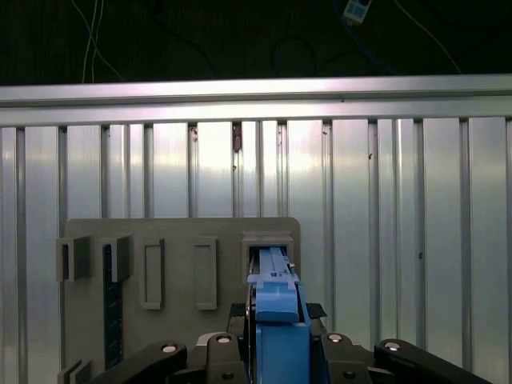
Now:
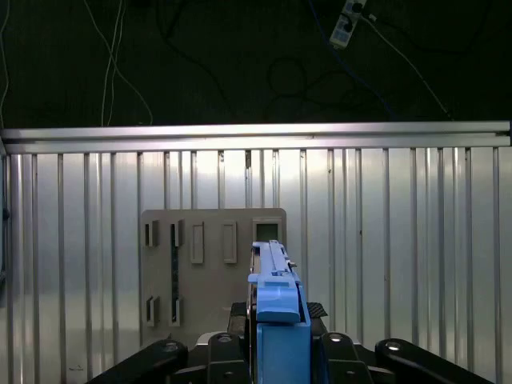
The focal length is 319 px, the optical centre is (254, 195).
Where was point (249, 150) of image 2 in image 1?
[238, 122]
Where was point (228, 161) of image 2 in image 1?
[204, 140]
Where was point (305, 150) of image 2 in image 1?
[330, 121]
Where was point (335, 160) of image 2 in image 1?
[380, 138]
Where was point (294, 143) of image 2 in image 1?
[311, 110]
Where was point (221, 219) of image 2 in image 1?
[191, 236]
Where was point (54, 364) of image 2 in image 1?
out of view
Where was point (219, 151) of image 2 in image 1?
[190, 124]
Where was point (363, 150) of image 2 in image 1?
[427, 120]
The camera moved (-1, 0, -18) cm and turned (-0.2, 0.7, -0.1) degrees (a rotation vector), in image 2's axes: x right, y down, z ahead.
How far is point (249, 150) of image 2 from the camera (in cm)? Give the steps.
In image 1: (238, 122)
Lens distortion: small
With the camera's turn undone = (238, 122) rotated by (0.2, -0.7, 0.1) degrees = (234, 121)
Shift in y = 121 - 150 = -29 px
Pixels from centre = 121 - 195 = -74 px
Depth = (focal length × move down - pixels from centre × move ahead) / shift = (319 × 0 - (-74) × (-18)) / (-29) = (0 - 1332) / (-29) = -1332 / (-29) = 45.9 cm
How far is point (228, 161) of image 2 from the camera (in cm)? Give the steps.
In image 1: (204, 140)
Lens distortion: small
With the camera's turn undone = (204, 140) rotated by (0.2, -0.7, 0.1) degrees = (200, 139)
Shift in x = 200 - 228 = -28 px
Pixels from centre = 200 - 254 = -54 px
Depth = (focal length × move right - pixels from centre × move ahead) / shift = (319 × (-1) - (-54) × (-18)) / (-28) = (-319 - 972) / (-28) = -1291 / (-28) = 46.1 cm
